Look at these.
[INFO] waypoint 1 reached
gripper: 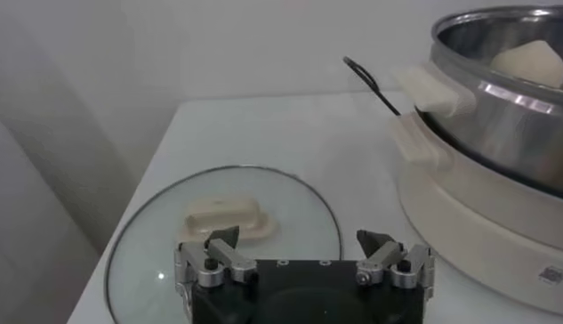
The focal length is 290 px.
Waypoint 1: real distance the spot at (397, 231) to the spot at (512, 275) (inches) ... 4.9
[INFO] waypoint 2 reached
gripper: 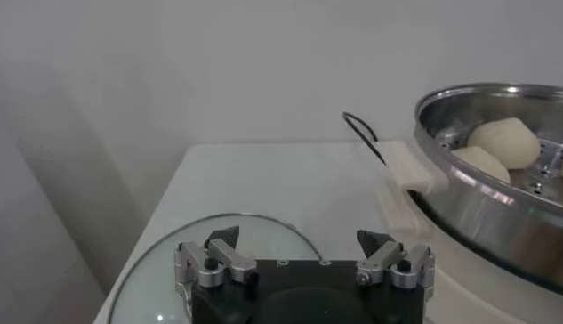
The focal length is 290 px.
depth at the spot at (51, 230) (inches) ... 23.8
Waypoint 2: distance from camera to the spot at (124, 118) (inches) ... 26.4
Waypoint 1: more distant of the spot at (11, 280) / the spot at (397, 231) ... spot at (11, 280)
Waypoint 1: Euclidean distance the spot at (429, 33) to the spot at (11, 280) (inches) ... 36.1
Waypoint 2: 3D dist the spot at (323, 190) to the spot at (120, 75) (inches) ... 19.2
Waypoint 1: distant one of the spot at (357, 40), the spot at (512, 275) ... spot at (357, 40)
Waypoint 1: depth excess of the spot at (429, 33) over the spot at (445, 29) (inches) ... 11.0
